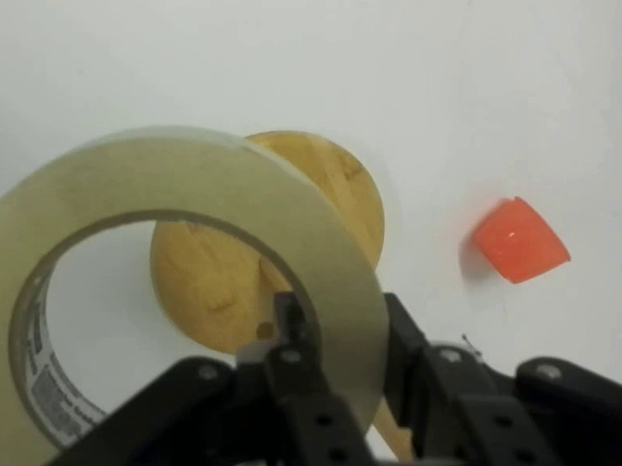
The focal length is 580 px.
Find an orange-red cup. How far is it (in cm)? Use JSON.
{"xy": [520, 241], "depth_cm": 40.4}
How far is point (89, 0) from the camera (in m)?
0.295
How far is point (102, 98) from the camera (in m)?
0.319
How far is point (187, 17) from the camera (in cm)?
31.2
